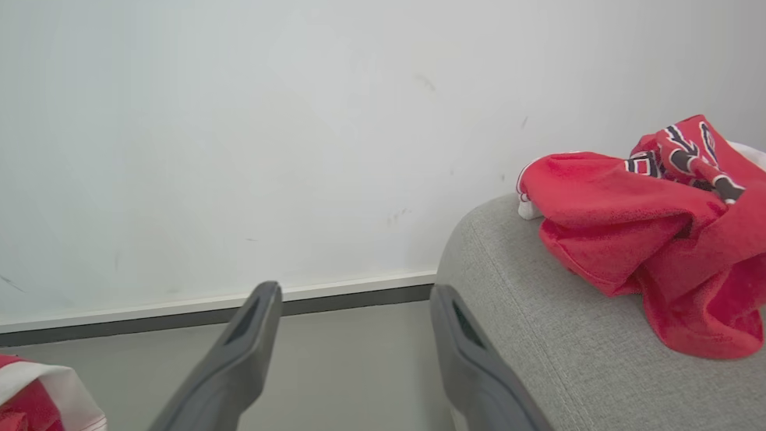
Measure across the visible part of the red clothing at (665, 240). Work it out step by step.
Physical span ≈ 11.8 cm
Endpoints: (624, 293), (735, 151)
Apparent span = √((735 − 624)² + (293 − 151)²) = 180 px
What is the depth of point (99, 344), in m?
0.854
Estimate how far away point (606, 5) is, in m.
0.531
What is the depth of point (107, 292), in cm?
81.3
